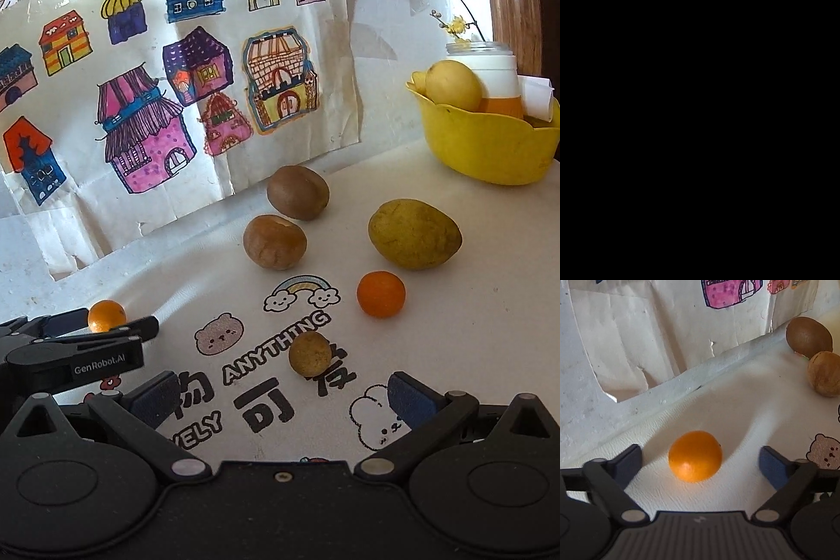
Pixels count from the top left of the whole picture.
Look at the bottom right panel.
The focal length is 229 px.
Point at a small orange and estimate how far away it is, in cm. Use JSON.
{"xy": [694, 455], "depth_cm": 13.5}
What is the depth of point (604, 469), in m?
0.089
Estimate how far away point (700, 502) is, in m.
0.136
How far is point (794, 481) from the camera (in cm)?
7.8
